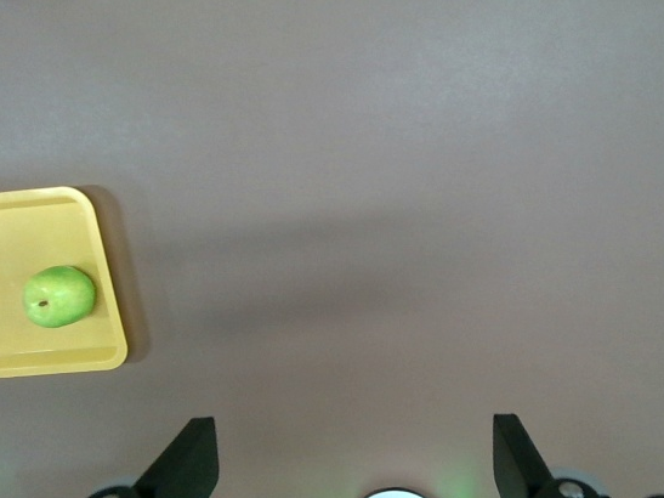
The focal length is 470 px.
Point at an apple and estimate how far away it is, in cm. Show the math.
Pixel: (57, 295)
Endpoints: (60, 266), (60, 327)
Span in the image = 327 - 266 = 61 px
Physical span ≈ 8.1 cm
Depth = focal length × physical span / span in the image = 470 × 8.1 / 61 = 62.4 cm
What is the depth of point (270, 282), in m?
0.656
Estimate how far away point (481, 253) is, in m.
0.630
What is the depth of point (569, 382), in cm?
66.9
